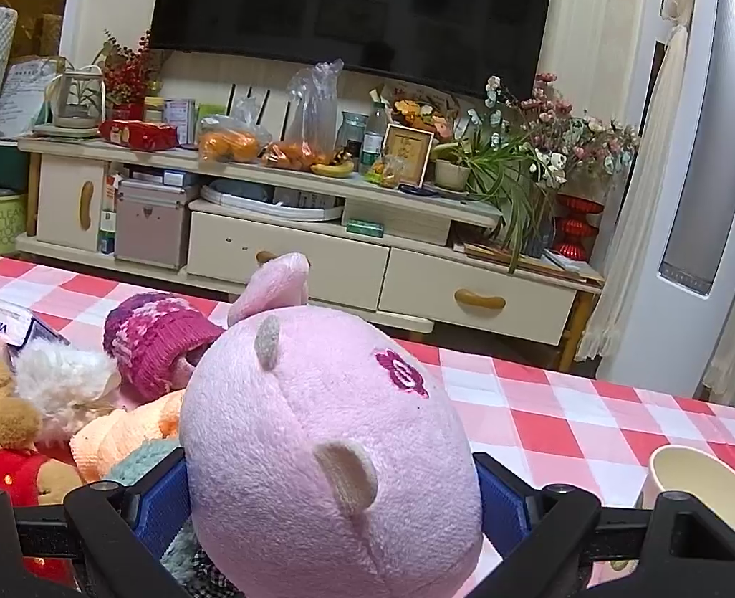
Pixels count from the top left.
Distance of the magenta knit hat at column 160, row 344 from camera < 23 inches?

yes

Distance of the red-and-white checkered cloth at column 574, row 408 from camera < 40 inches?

yes

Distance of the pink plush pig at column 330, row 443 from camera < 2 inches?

no

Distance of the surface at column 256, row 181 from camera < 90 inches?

yes

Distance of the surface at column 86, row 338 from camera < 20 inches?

yes

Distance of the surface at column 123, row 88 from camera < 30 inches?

no

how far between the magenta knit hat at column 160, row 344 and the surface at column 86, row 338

around 5.3 inches

